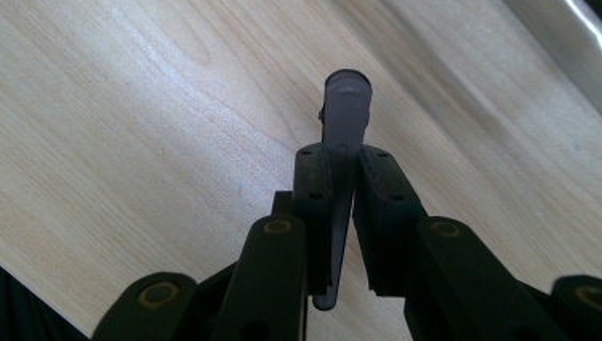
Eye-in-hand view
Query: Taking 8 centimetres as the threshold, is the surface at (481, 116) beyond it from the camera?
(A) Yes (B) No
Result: A
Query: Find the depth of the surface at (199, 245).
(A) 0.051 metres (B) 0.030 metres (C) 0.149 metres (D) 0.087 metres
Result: C
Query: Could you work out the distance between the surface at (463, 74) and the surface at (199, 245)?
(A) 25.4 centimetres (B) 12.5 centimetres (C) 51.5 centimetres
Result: B
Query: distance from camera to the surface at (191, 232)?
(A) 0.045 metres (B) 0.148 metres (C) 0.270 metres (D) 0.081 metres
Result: B
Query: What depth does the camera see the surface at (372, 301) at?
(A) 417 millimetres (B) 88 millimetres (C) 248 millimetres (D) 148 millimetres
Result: D
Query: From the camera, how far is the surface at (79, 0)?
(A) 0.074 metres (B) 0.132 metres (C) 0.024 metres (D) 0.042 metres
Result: B
